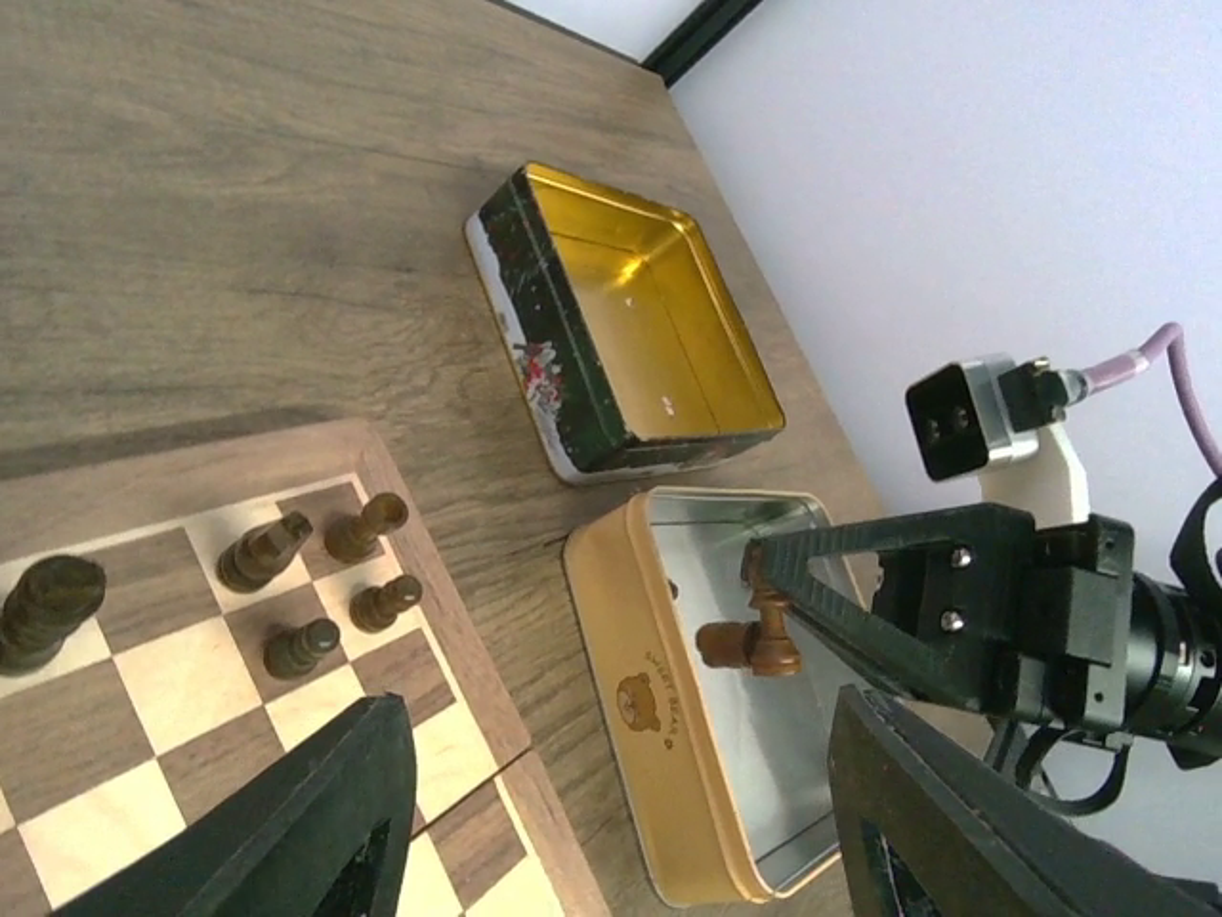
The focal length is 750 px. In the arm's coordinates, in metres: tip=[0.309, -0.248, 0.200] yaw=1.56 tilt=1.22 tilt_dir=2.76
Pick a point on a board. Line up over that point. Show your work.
Board: pixel (159, 711)
Where the gripper would land: (139, 882)
Offset right in the picture ≈ -0.015 m, after correcting for the viewing angle (in raw pixels, the point is right of the landing spot)
Offset up in the picture ≈ 0.038 m
Picture right, in the arm's axes = (cos(yaw), sin(yaw)) = (cos(1.56), sin(1.56)) = (0.011, 1.000)
Picture up, in the arm's axes = (-sin(yaw), cos(yaw)) = (-1.000, 0.011)
Move = offset right × picture right + offset up × picture up = -0.015 × (0.011, 1.000) + 0.038 × (-1.000, 0.011) = (-0.038, -0.015) m
New position = tip + move = (0.309, -0.248) + (-0.038, -0.015) = (0.271, -0.263) m
Length of the move = √((-0.038)² + (-0.015)²) = 0.041 m
Already lined up (within 0.02 m)? 0.041 ≥ 0.02, so no
